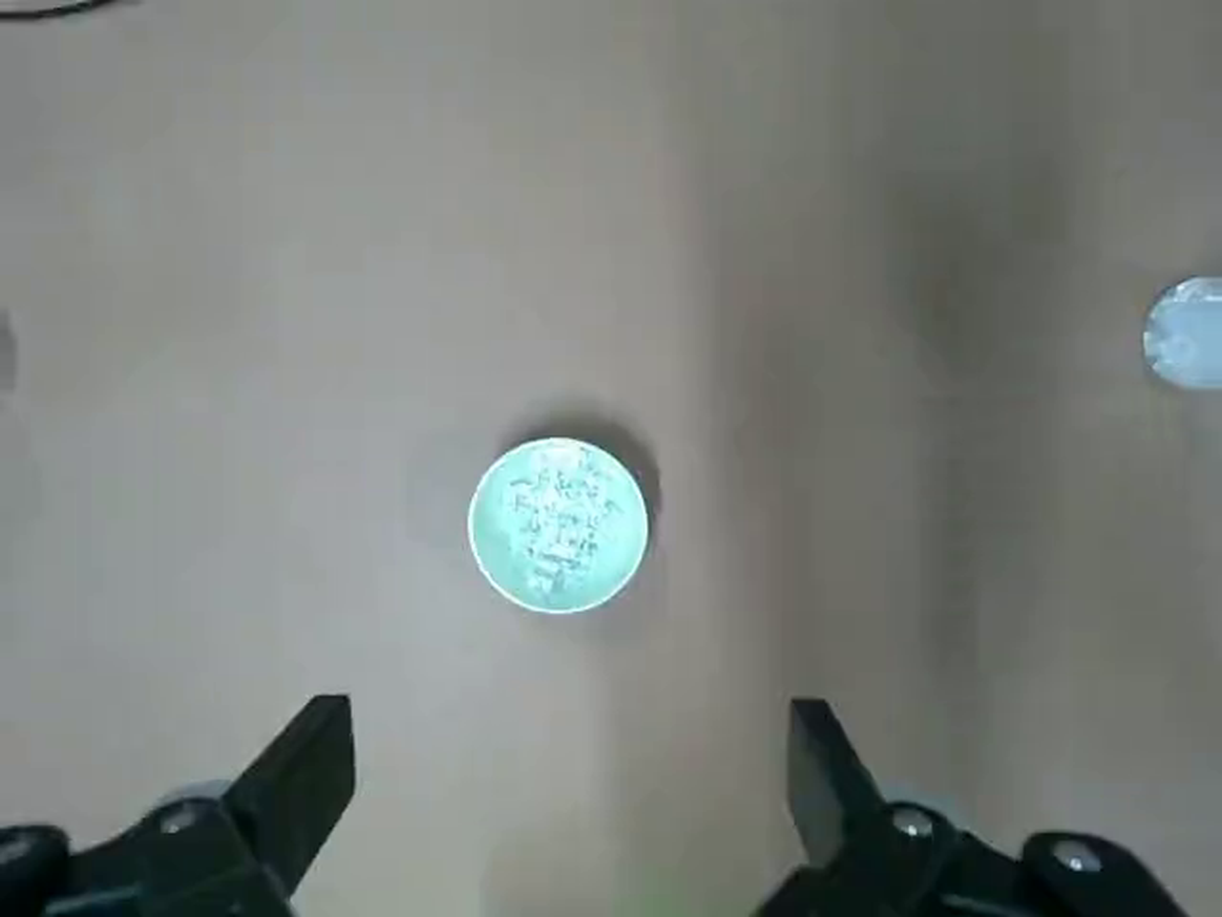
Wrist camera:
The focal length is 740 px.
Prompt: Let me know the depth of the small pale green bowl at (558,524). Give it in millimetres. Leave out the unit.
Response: 594

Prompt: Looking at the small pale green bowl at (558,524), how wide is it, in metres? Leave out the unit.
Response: 0.137

